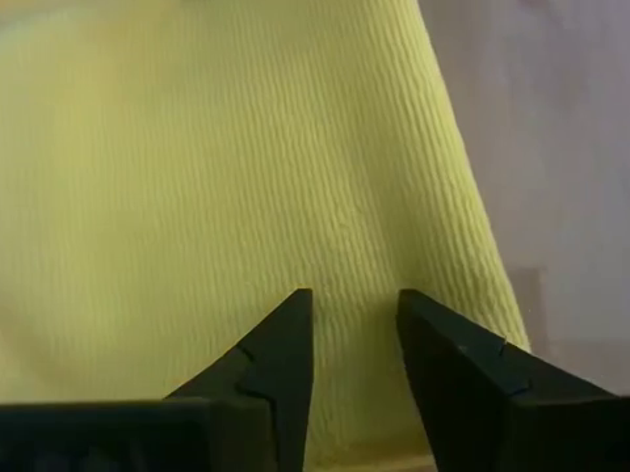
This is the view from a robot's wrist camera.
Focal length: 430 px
How much should the hand move in the plane at right angles to the fingers to point right at the yellow towel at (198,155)? In meters, please. No need to be exact.
0.05 m to the left, 0.03 m up
Where along the depth axis is the yellow towel, counting from the camera? In meters, please. No need to be exact.
About 0.12 m
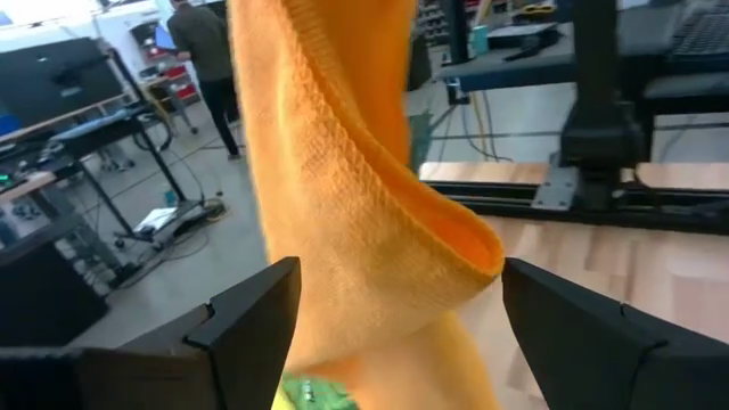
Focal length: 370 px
Where along the depth axis is the yellow towel at (401,254), counting from the camera? In meters, please. No need to be exact.
About 0.10 m
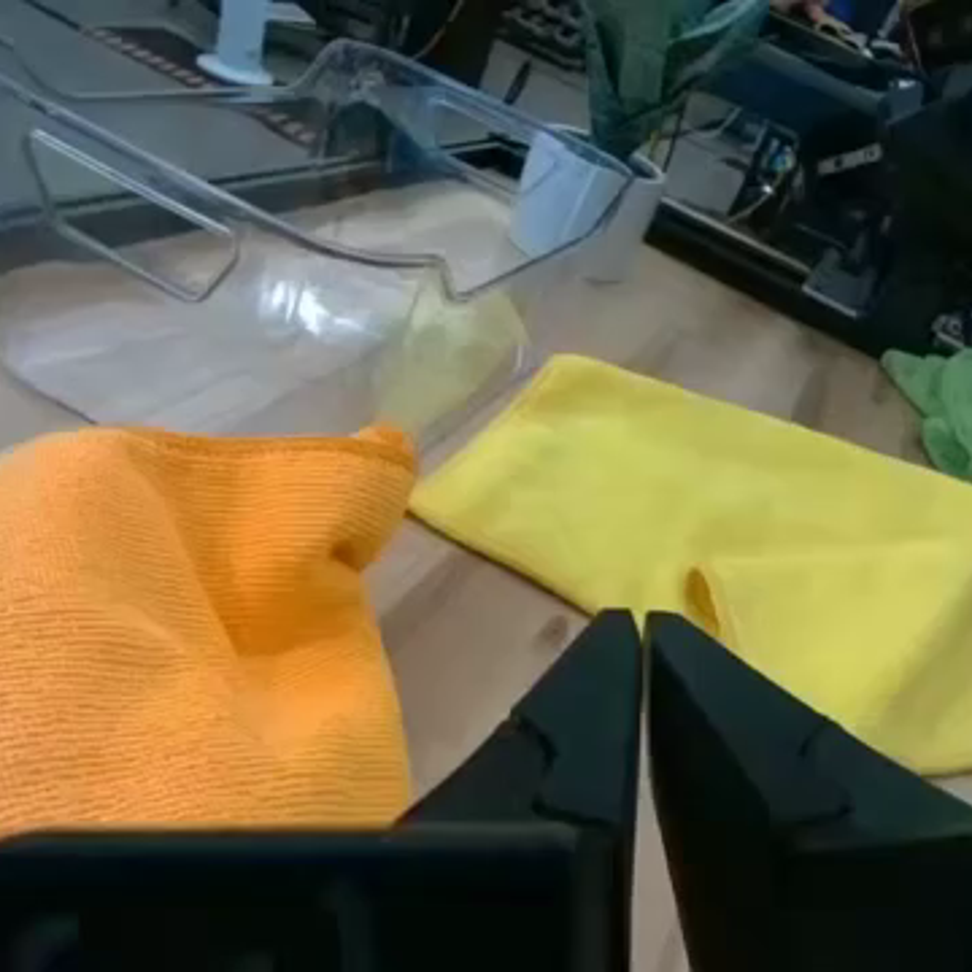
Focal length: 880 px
Where along the depth axis is the yellow cloth at (665,500), counting from the camera? In meters, please. No need to be exact.
About 0.32 m
